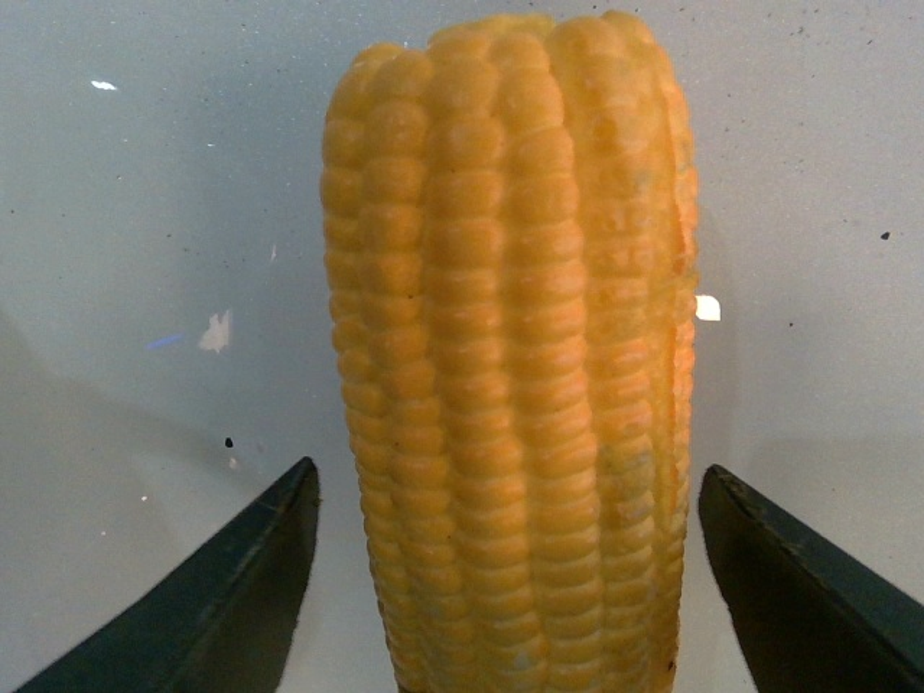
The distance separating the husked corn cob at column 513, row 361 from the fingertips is 4.1 cm.
